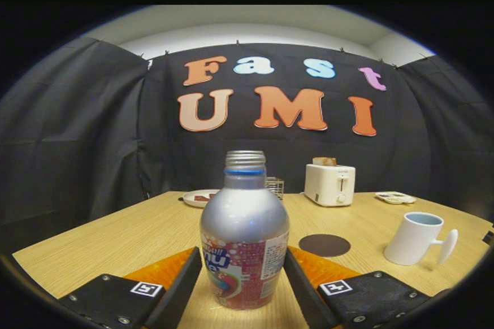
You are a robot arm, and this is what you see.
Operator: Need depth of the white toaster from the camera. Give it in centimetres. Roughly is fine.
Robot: Approximately 50 cm
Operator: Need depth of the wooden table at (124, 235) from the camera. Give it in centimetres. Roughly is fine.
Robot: Approximately 34 cm
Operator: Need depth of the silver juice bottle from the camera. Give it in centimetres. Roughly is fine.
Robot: Approximately 12 cm
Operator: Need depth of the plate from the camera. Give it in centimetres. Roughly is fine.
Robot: Approximately 56 cm
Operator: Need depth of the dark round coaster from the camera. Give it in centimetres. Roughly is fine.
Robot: Approximately 29 cm
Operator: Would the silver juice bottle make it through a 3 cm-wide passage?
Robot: No
